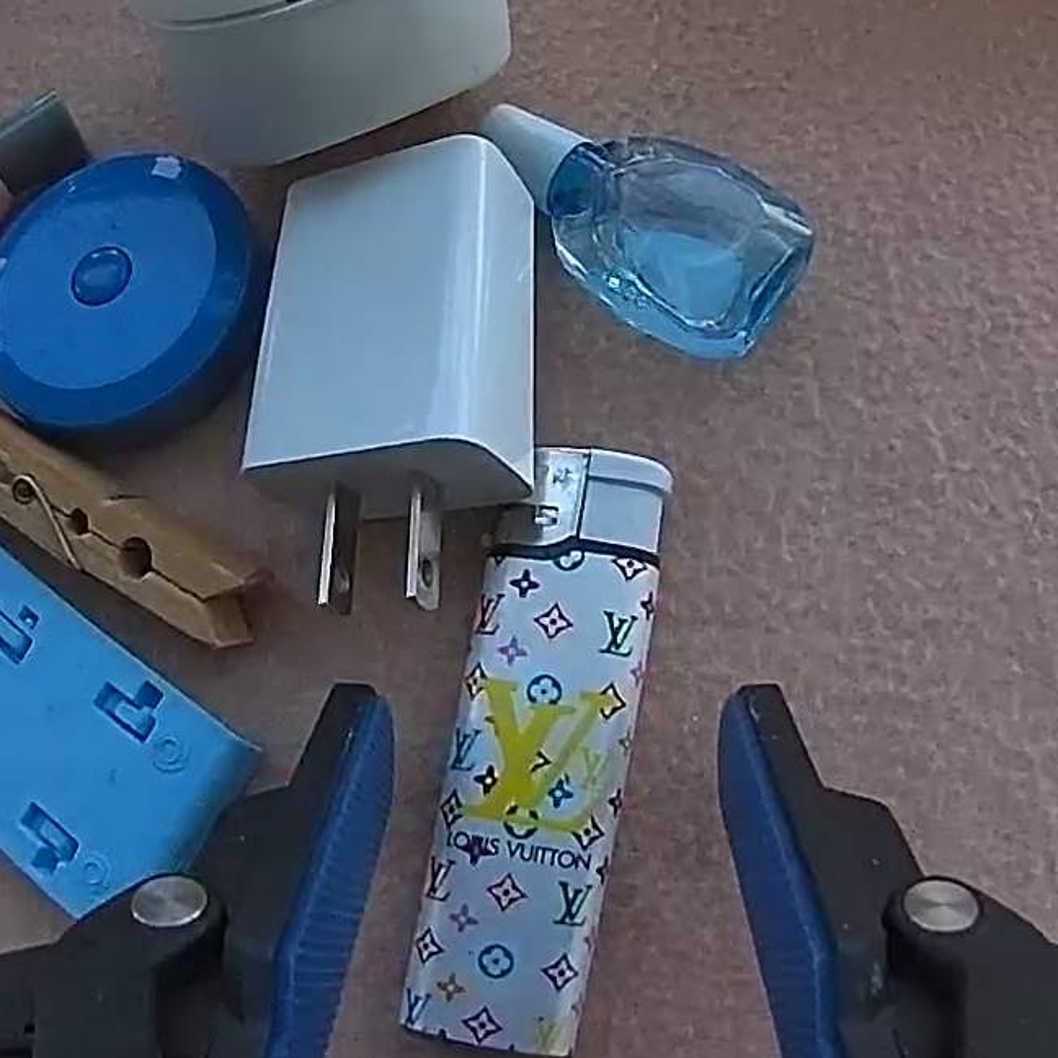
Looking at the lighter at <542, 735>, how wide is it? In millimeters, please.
approximately 23 mm
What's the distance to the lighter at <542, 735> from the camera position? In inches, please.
approximately 4.9 in
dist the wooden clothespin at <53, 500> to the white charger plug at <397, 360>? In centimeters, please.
approximately 5.7 cm
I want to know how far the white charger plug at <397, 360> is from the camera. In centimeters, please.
approximately 12.3 cm
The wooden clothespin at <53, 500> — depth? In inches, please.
approximately 5.2 in
